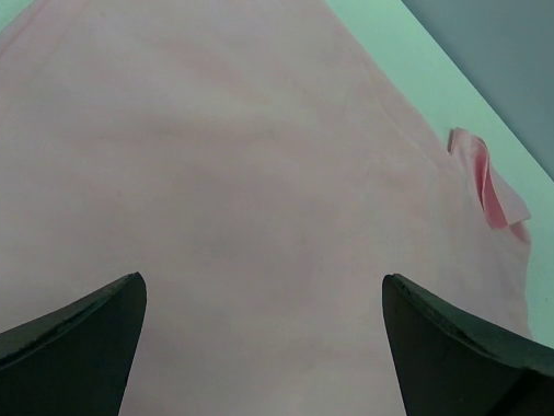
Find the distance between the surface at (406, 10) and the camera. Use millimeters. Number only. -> 461
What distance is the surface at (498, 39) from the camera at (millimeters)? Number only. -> 460
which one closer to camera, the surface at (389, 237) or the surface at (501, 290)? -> surface at (389, 237)
